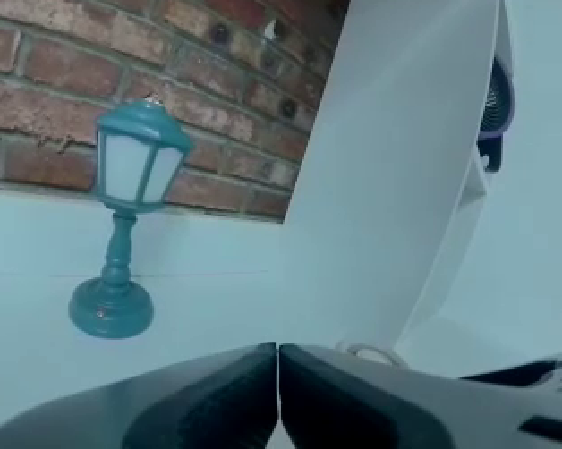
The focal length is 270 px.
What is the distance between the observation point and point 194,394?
6.6cm

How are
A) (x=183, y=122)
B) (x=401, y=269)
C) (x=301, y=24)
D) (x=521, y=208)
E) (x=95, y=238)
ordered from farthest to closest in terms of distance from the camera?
1. (x=521, y=208)
2. (x=301, y=24)
3. (x=183, y=122)
4. (x=401, y=269)
5. (x=95, y=238)

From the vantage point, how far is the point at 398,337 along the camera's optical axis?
0.950ft

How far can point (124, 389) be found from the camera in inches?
2.57

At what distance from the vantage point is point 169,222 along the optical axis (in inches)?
11.91

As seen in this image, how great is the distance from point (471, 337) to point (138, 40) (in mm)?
717

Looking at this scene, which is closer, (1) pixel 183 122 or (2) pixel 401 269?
(2) pixel 401 269

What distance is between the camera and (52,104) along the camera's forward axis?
0.24 metres

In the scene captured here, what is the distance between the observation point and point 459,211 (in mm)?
474

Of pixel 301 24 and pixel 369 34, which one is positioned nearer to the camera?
pixel 369 34

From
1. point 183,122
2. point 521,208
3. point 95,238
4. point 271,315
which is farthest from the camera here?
point 521,208

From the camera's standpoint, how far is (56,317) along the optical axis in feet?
0.61

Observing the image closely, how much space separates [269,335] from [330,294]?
0.371 feet

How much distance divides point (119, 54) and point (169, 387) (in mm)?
360

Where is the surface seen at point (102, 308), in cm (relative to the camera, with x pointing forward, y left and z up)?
(19.8, 14.8, -7.2)

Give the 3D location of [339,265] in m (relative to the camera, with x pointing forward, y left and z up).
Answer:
(0.354, -0.077, -0.055)

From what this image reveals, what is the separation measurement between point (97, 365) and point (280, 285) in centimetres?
28.1

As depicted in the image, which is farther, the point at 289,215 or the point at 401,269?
the point at 289,215

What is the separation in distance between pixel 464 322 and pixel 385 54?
1.797 ft

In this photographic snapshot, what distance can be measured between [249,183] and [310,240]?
16.3 cm

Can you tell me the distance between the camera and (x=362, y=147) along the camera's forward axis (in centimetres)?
33.9

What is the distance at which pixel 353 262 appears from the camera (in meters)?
0.34

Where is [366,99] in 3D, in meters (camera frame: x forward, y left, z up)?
(0.337, -0.116, 0.169)
